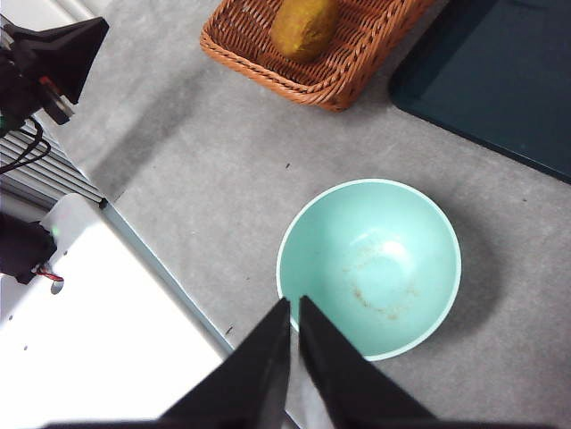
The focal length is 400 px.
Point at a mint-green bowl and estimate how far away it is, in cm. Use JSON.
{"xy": [371, 249], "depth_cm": 31.2}
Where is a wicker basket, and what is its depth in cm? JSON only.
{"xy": [235, 37], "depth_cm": 42.5}
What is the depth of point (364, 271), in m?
0.31
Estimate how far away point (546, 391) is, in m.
0.24
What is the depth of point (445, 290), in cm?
25.5
